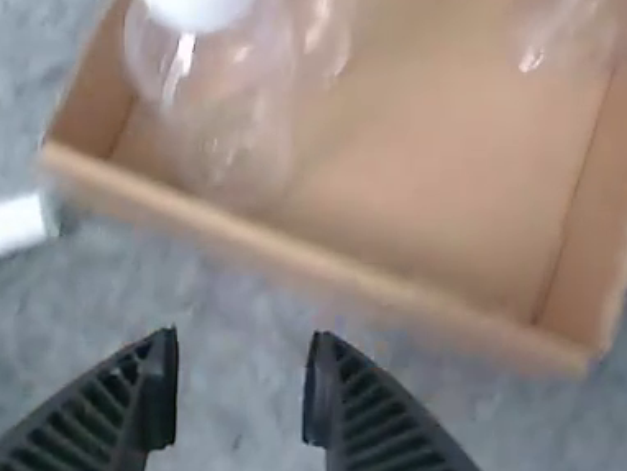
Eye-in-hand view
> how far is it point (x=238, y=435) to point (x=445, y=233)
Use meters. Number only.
0.095
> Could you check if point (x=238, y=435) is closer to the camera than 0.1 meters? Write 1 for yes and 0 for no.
0
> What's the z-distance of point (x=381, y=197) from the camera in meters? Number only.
0.255
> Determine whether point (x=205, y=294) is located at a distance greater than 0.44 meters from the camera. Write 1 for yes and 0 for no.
0
